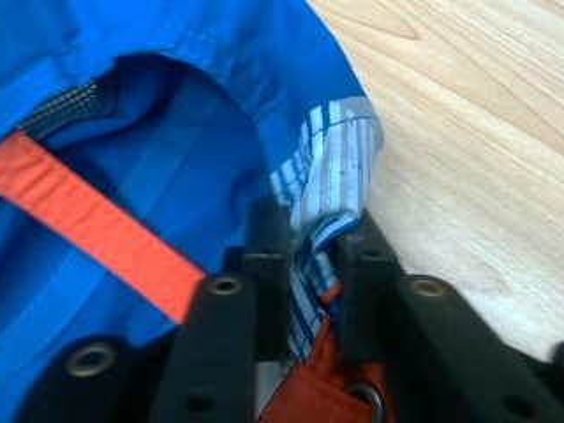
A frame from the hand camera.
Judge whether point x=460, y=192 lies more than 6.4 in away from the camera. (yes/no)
No.
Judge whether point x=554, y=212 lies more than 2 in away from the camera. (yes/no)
Yes.
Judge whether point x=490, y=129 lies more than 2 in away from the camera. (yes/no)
Yes.
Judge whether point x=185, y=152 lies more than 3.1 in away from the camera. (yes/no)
Yes.
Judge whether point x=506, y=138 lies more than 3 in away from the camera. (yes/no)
Yes.
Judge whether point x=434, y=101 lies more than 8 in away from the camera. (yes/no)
No.
